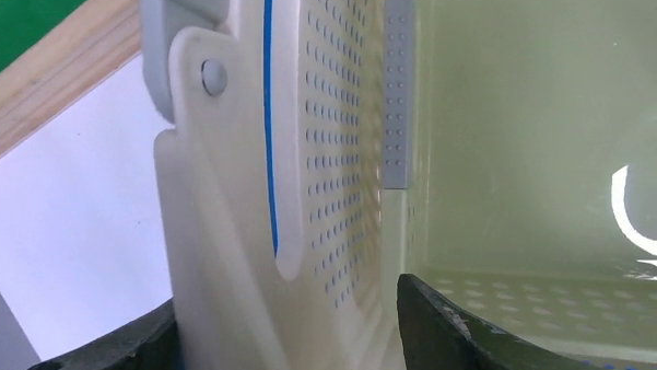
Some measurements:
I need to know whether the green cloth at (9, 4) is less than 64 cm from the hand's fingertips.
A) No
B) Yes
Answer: B
